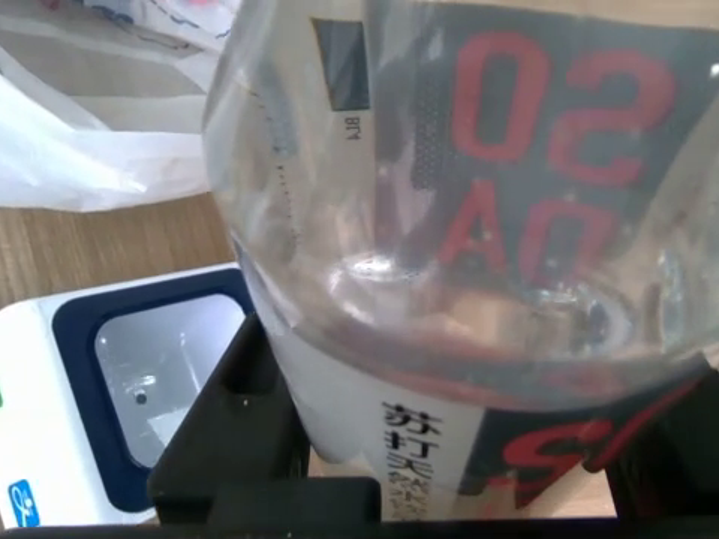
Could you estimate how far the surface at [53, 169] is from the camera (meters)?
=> I'd estimate 0.202 meters.
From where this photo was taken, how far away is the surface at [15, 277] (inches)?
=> The depth is 9.2 inches.
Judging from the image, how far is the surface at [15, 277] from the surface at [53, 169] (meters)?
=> Straight line: 0.064 meters.
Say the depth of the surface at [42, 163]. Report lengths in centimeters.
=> The surface at [42, 163] sits about 20.0 centimeters away.
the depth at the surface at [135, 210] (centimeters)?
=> About 29.0 centimeters.
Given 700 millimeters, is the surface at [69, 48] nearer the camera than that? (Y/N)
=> Y
